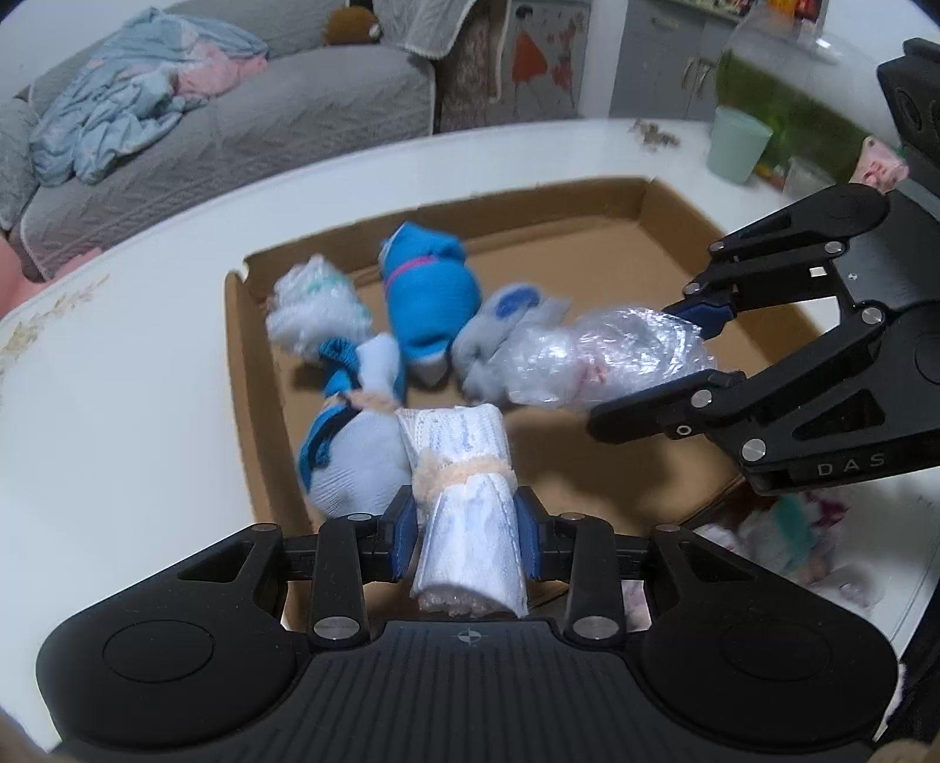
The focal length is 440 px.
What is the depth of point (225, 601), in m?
0.061
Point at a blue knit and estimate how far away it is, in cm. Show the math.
Position in the image: (432, 300)
Endpoints: (386, 300), (471, 272)
Apparent size = √((471 - 386)² + (300 - 272)²) = 89 px
True size ≈ 4.8 cm
Distance from the camera = focal length · true size / apparent size = 440 · 4.8 / 89 = 23.7 cm
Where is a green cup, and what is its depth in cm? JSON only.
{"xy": [739, 136], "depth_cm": 37.2}
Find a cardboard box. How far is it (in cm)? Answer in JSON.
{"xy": [608, 242], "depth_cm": 31.6}
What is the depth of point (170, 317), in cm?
27.2
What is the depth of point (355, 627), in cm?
6.1
